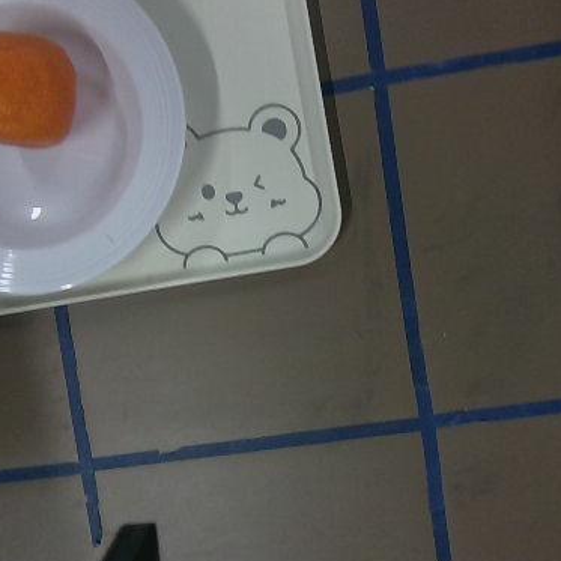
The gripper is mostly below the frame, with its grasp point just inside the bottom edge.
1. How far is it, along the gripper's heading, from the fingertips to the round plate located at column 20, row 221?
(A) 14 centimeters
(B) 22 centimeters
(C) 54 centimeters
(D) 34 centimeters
D
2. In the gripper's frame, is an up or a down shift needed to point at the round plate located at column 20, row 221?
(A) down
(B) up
B
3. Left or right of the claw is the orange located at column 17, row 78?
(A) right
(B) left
B
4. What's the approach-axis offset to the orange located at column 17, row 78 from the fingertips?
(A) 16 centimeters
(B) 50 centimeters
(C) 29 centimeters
C
